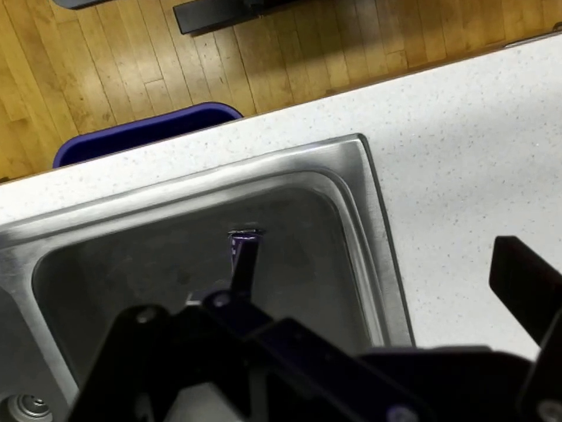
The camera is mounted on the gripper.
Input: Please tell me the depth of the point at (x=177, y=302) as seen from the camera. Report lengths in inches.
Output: The depth is 25.1 inches.
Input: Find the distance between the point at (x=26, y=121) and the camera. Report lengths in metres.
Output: That's 1.289 metres.
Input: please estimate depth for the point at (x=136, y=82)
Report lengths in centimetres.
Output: Depth: 125.8 centimetres.
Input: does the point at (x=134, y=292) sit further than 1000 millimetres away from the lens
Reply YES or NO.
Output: NO
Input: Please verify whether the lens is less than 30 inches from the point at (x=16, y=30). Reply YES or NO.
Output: NO
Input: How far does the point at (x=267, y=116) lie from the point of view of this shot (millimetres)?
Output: Roughly 437 millimetres from the viewpoint.
